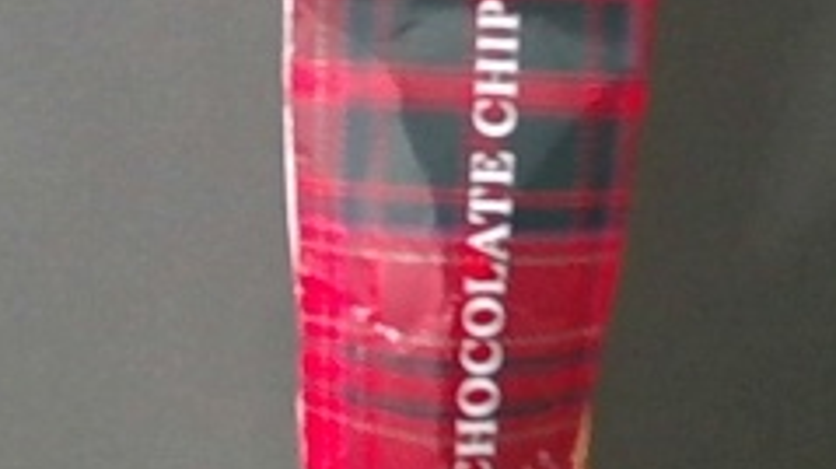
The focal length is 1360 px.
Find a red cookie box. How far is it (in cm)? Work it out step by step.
Pixel: (491, 218)
Endpoints: (289, 187), (628, 198)
Apparent span = sqrt((628 - 289)^2 + (198 - 187)^2) = 339 px
Actual span ≈ 3.7 cm
Depth = focal length * actual span / apparent span = 1360 * 3.7 / 339 = 14.8 cm
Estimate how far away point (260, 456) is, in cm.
23.5
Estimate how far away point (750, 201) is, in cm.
23.4
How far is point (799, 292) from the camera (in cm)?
23.7
